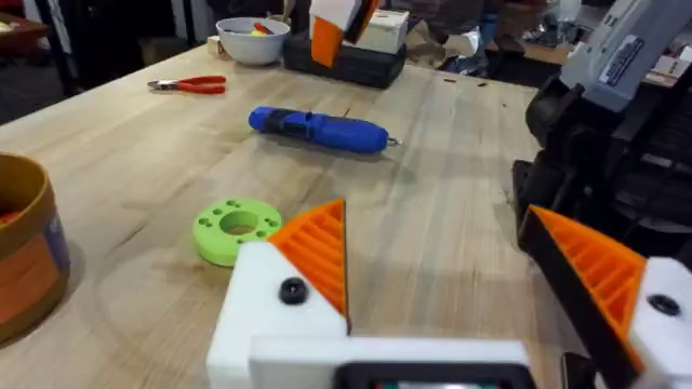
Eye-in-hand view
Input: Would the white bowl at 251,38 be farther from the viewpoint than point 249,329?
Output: yes
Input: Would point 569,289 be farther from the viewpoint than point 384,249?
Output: no
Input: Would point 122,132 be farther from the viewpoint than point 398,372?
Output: yes
